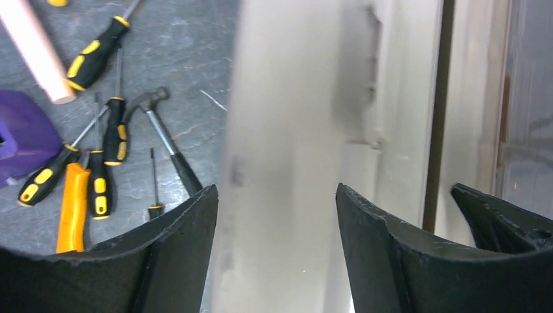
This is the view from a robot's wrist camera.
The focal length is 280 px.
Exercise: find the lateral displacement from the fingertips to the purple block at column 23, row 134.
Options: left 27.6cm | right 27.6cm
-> left 27.6cm
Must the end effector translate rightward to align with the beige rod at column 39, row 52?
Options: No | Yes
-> No
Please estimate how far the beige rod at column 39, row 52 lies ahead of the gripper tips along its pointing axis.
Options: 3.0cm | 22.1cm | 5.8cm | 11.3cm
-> 22.1cm
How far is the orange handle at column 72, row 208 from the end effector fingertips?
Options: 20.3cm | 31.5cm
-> 31.5cm
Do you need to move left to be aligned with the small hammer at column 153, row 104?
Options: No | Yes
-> Yes
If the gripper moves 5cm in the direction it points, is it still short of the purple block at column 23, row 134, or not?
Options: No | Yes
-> Yes
